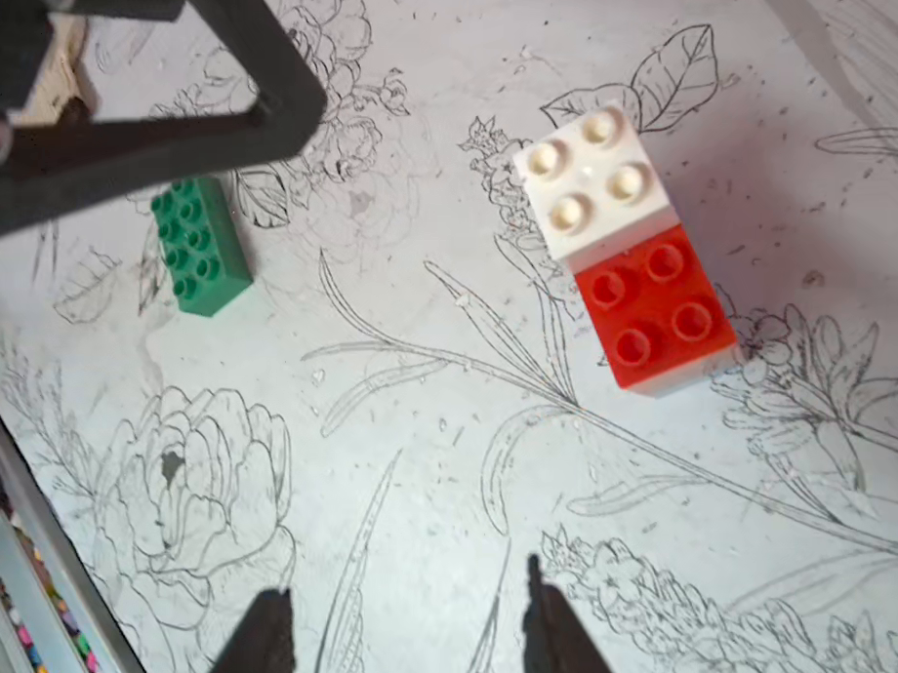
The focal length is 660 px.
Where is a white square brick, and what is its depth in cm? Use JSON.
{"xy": [591, 184], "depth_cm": 17.0}
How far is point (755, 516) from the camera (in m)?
0.204
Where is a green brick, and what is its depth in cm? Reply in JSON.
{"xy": [201, 250], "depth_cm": 31.8}
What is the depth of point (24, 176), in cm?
9.3
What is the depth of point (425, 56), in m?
0.303
